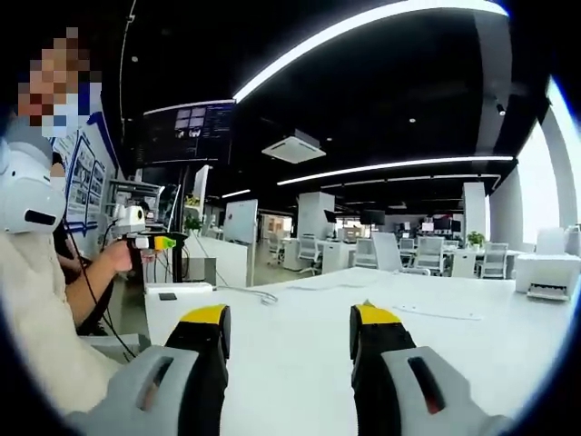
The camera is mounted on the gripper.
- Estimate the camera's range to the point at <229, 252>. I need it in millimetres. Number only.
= 2013
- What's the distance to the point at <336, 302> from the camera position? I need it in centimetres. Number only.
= 54
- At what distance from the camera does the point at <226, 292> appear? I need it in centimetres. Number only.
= 56
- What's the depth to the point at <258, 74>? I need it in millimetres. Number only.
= 1585
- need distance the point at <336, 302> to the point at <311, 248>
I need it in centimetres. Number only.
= 349
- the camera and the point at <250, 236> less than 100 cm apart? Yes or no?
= no
